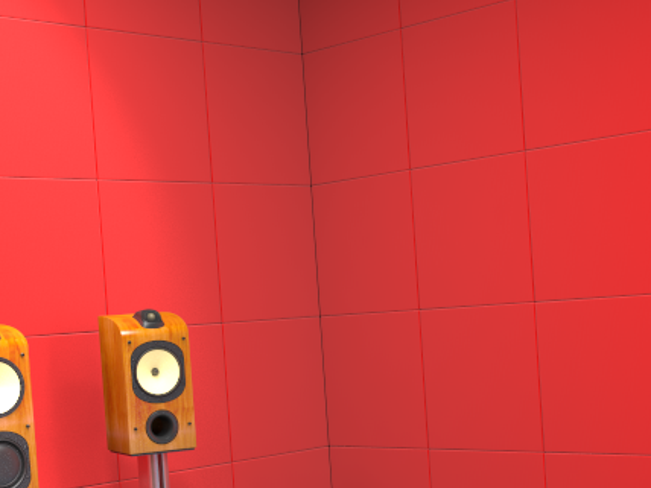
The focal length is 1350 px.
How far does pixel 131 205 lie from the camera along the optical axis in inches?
180

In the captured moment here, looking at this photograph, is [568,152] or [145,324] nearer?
[145,324]

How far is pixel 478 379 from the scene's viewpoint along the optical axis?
4631 mm

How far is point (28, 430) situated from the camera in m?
3.56

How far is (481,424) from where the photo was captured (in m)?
4.62

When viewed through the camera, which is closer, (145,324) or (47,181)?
(145,324)

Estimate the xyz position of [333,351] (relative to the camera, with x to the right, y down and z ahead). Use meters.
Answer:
(0.03, 0.41, 5.11)

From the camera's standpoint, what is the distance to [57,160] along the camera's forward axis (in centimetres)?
436

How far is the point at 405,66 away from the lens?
485 centimetres

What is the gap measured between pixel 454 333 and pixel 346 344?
0.52m

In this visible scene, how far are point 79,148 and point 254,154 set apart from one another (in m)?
0.78

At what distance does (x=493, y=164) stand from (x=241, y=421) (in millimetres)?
1279

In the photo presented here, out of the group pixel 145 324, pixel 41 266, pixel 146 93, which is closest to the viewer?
pixel 145 324

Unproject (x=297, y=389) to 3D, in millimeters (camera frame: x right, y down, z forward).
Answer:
(-106, 549, 5039)

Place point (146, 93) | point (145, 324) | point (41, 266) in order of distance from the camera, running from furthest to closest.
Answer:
point (146, 93), point (41, 266), point (145, 324)

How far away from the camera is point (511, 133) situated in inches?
178

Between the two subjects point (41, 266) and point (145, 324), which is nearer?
point (145, 324)

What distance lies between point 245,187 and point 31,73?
0.95 metres

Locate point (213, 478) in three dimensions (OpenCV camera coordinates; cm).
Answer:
(-39, 83, 471)

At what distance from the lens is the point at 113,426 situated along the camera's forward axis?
13.0 ft

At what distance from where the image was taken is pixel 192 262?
4.73m

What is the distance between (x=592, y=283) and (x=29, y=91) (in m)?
1.89

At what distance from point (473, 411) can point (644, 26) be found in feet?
4.58
